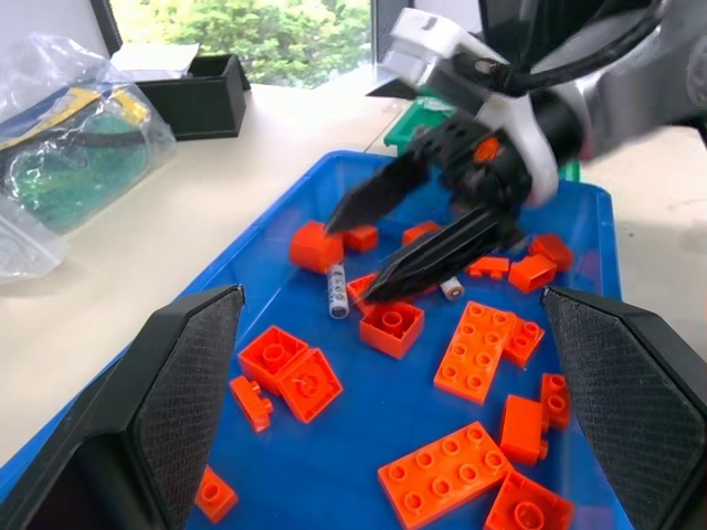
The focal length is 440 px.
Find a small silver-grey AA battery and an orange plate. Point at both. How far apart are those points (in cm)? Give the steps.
Small silver-grey AA battery: at (335, 275), depth ~ 31.0 cm
Orange plate: at (460, 466), depth ~ 20.6 cm
Difference across the image ~ 10.9 cm
Depth difference = 31.0 - 20.6 = 10.4 cm
Distance = sqrt(difference across the image**2 + depth difference**2) = sqrt(10.9**2 + 10.4**2) = 15.1 cm
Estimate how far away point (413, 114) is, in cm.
41.9
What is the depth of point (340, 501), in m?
0.207
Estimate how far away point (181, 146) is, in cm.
55.5
